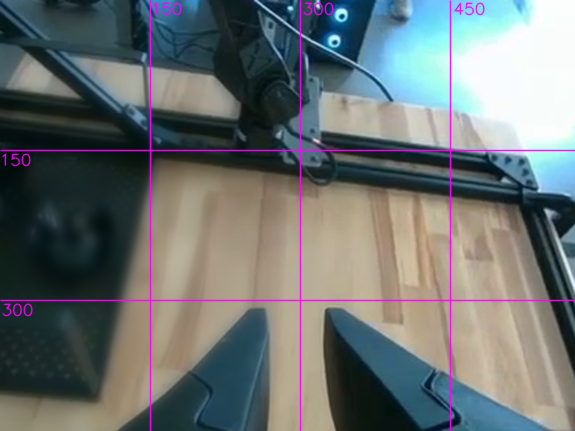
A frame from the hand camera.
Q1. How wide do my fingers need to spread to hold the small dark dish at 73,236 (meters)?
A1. 0.084

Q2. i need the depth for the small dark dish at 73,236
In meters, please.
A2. 0.520

